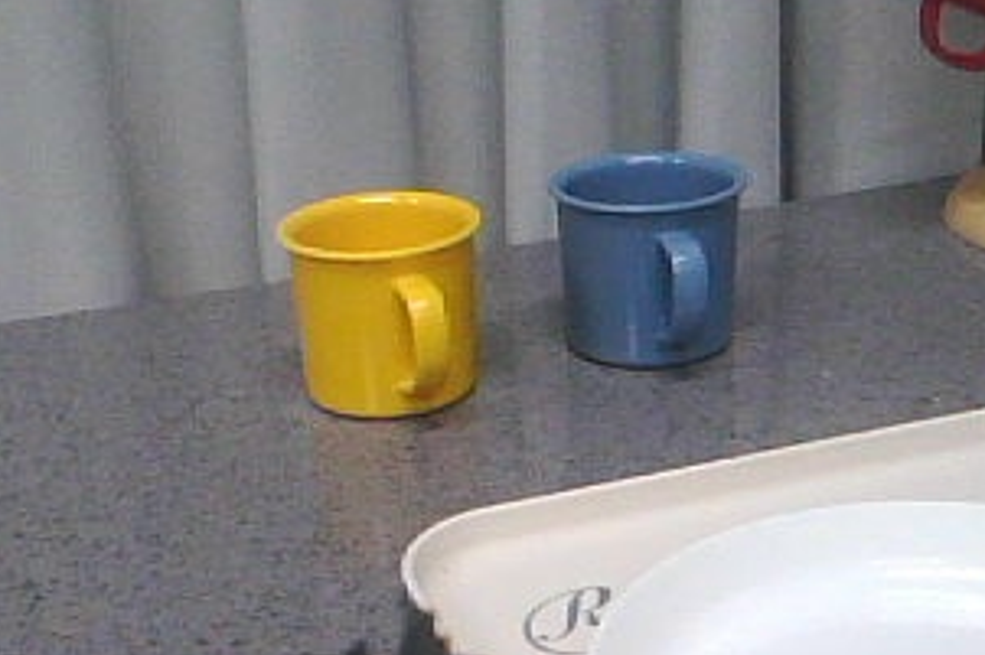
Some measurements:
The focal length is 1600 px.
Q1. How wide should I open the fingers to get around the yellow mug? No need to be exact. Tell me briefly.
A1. Probably around 67mm.

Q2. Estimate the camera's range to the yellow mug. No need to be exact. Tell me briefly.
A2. Maybe 575mm.

